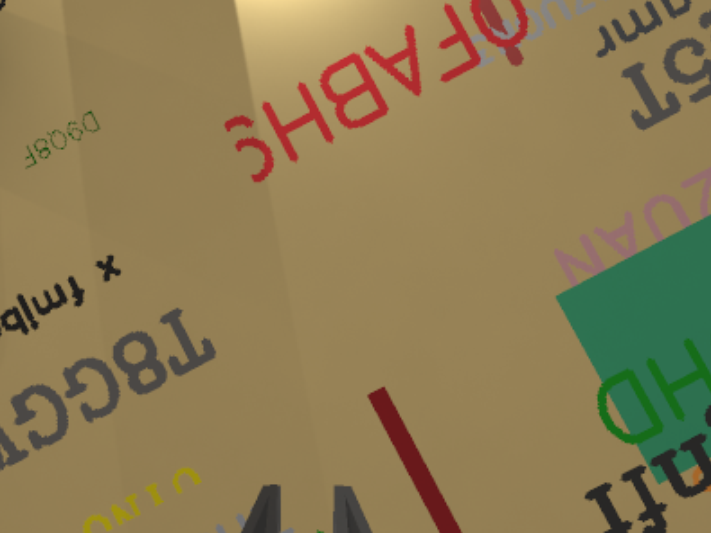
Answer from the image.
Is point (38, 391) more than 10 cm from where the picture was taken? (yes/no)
yes

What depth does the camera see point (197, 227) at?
24.5 cm

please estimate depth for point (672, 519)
24.9 cm

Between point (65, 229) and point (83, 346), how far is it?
3.9 cm

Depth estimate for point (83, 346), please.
24.4 cm

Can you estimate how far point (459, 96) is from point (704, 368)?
11.5 cm

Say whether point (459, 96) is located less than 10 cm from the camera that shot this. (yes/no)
no

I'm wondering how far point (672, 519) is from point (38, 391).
20.5 cm

